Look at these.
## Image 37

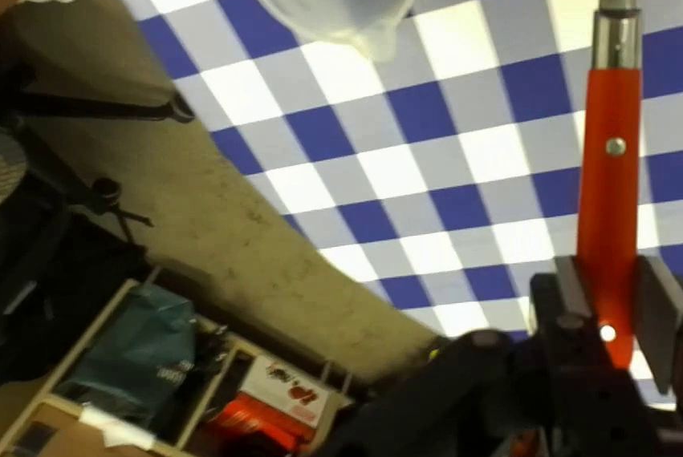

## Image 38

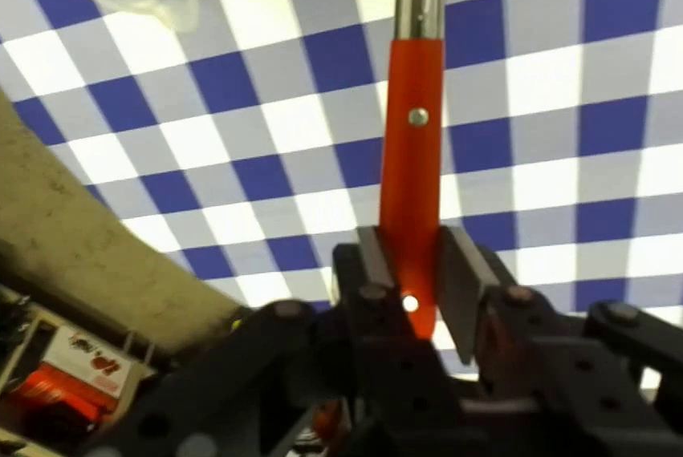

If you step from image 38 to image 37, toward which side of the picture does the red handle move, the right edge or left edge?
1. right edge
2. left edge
1. right edge
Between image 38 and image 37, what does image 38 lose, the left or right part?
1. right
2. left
2. left
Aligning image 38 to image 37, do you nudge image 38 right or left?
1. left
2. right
2. right
